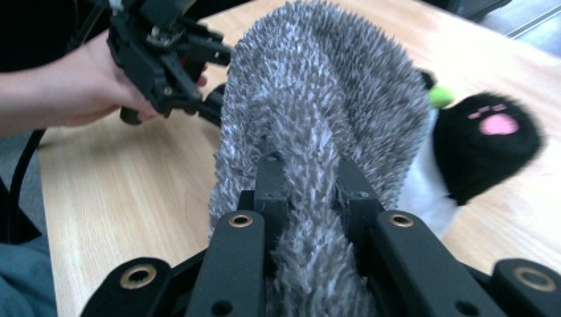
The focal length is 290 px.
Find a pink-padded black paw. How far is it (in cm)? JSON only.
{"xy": [490, 141], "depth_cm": 14.3}
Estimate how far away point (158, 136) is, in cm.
33.1
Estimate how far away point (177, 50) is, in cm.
24.6
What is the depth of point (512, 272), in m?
0.057
